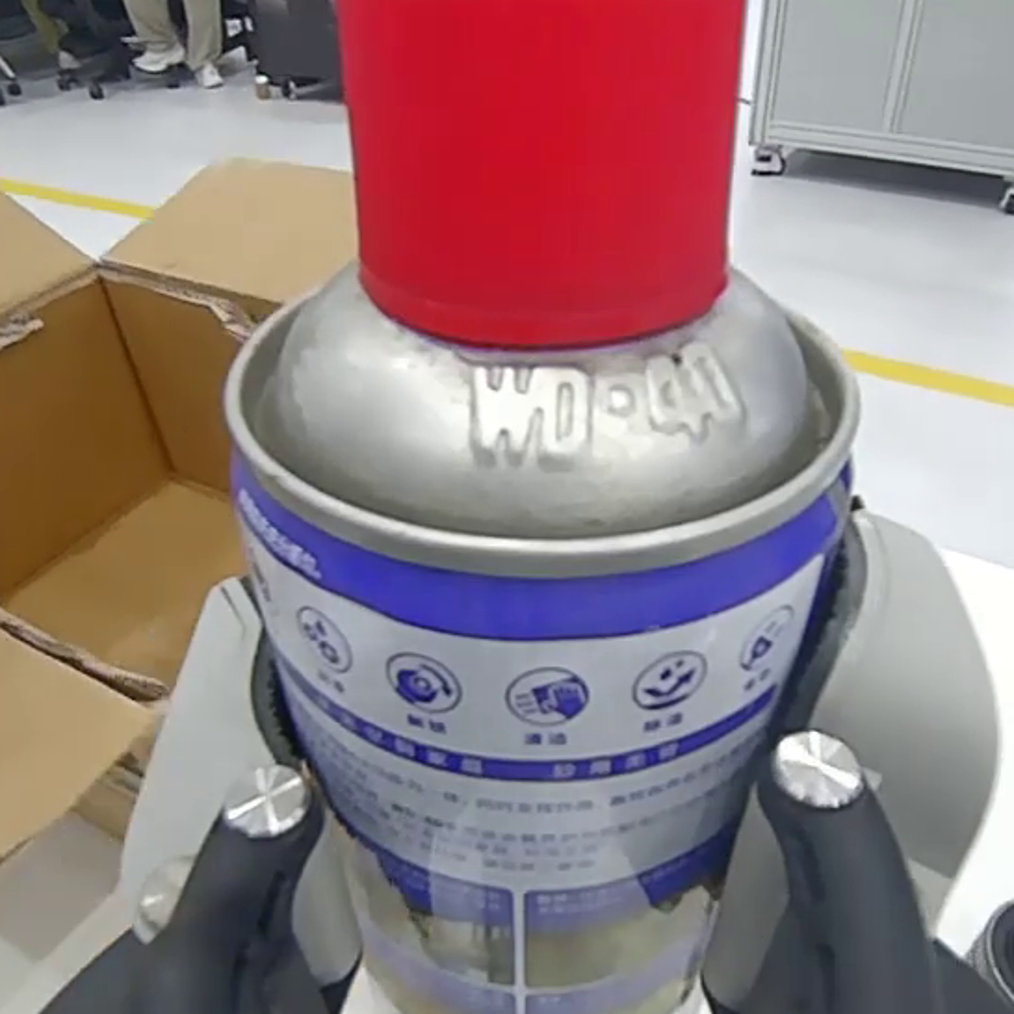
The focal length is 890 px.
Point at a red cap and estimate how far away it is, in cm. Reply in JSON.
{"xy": [537, 77], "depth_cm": 6.1}
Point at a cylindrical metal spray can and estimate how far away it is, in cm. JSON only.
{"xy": [546, 465], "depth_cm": 6.9}
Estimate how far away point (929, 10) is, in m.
2.431
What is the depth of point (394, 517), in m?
0.070
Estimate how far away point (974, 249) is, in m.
2.419
